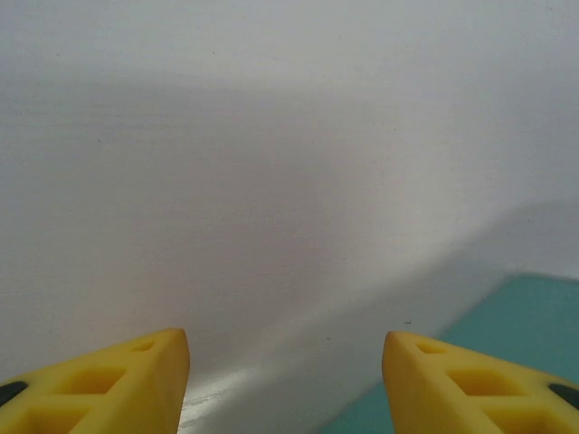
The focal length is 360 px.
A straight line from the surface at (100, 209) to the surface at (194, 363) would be 2.0 in long.
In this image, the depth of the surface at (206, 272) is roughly 4.1 in.
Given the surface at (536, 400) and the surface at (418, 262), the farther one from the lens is the surface at (418, 262).
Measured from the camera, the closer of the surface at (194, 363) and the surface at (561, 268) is the surface at (194, 363).
